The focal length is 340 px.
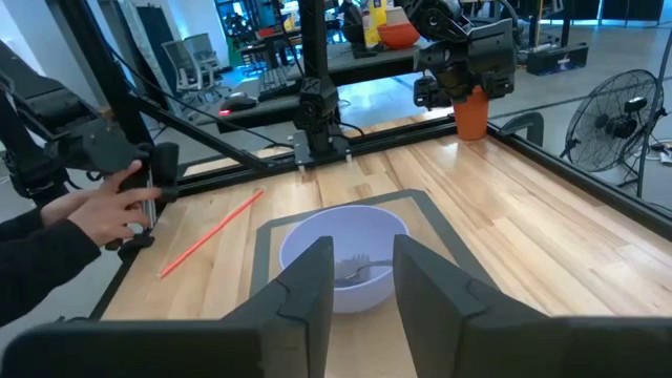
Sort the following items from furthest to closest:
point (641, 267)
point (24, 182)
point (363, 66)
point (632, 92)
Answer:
point (632, 92)
point (363, 66)
point (24, 182)
point (641, 267)

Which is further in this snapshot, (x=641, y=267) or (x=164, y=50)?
(x=164, y=50)

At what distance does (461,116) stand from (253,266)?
1.653 feet

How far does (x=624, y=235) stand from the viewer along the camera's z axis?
41.7 cm

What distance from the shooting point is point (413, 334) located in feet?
0.29

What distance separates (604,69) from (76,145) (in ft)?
15.06

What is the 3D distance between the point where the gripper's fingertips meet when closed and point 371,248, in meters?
0.34

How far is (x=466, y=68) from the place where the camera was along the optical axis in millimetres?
558

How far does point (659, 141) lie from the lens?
6.935 feet

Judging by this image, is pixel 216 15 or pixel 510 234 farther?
pixel 216 15

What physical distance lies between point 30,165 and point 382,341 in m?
0.77

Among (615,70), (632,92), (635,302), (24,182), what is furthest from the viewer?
(615,70)

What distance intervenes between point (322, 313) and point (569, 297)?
15.23 inches

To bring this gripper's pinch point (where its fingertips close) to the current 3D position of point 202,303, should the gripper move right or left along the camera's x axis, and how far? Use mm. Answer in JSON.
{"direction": "left", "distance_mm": 186}

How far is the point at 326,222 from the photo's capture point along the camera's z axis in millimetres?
449

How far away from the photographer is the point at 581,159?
180.1 cm

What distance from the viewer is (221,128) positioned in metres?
1.08

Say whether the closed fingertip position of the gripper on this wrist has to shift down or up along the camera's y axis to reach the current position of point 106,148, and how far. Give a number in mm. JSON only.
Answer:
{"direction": "up", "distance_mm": 73}

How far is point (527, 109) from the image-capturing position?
302.2 centimetres

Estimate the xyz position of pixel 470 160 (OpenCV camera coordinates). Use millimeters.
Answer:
(266, -61, 658)

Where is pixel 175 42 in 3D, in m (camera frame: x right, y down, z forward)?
(-2.165, -2.052, 4.657)

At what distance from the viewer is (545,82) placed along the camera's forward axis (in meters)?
3.54

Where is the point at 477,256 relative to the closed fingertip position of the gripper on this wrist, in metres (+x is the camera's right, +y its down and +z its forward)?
(0.173, 0.064, 0.325)

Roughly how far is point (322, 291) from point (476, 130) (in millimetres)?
718

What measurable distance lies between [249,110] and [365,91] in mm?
3410

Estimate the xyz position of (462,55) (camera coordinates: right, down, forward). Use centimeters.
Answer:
(20.3, -21.5, 53.4)

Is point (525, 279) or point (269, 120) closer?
point (525, 279)
